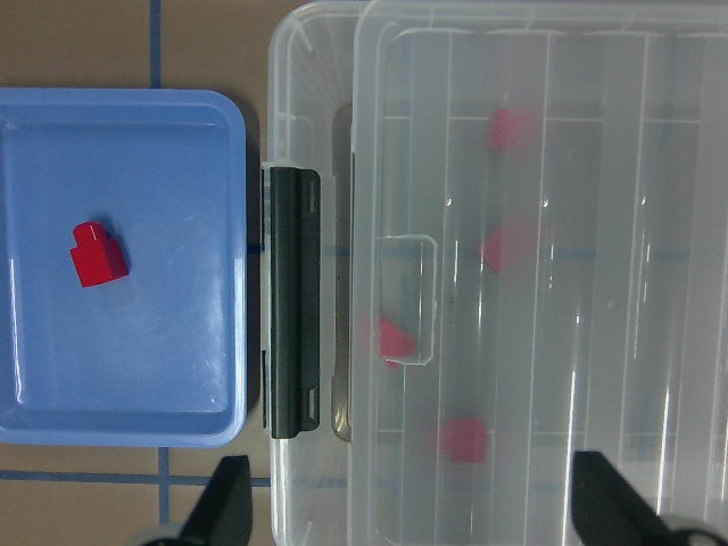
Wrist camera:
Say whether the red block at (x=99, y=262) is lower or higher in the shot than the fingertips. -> Higher
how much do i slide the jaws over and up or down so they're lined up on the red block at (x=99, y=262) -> Left by 26.2 centimeters, up by 3.2 centimeters
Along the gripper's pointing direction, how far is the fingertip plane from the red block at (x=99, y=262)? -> 33.0 centimeters
